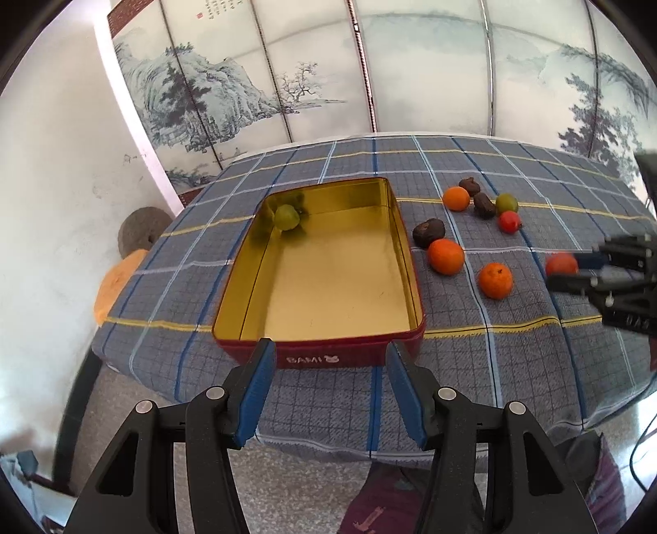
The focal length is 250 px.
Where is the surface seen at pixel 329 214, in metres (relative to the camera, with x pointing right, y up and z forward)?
(0.000, 0.094, 0.366)

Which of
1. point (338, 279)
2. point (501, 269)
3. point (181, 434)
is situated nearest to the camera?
point (181, 434)

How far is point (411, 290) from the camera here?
0.231m

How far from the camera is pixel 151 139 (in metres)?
1.186

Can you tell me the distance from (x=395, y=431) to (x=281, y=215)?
0.966ft

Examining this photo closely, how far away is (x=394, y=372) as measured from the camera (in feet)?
0.315

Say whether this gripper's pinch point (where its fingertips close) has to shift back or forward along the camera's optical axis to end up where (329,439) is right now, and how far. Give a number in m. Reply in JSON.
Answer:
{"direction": "forward", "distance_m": 0.041}

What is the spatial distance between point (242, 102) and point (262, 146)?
28.9 cm

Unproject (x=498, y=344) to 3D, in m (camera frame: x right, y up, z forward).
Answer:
(0.154, -0.060, 0.187)

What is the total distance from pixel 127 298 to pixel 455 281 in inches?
19.82

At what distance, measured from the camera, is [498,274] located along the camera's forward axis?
0.207m

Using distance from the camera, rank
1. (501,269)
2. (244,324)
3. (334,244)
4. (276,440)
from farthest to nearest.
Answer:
1. (334,244)
2. (244,324)
3. (501,269)
4. (276,440)

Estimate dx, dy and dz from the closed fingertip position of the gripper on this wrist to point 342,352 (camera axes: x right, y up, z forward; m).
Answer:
(0.010, -0.021, 0.054)

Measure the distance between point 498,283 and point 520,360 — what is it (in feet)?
0.252

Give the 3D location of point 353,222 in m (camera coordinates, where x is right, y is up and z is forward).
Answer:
(0.033, 0.077, 0.341)

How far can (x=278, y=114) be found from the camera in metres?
1.067

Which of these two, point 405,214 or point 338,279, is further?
point 405,214

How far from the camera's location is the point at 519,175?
369 mm

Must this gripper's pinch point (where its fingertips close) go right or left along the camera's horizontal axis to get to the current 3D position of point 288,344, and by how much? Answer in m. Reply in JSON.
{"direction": "left", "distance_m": 0.030}

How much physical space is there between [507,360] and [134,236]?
1.780 m

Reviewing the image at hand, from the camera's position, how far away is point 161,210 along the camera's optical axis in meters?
1.413

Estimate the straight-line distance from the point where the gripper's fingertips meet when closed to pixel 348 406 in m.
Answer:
0.088

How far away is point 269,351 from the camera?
0.100 meters

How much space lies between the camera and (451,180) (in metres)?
0.379

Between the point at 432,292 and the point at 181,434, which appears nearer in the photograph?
the point at 181,434

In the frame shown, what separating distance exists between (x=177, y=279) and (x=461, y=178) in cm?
50.5

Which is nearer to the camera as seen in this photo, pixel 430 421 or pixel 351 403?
pixel 430 421
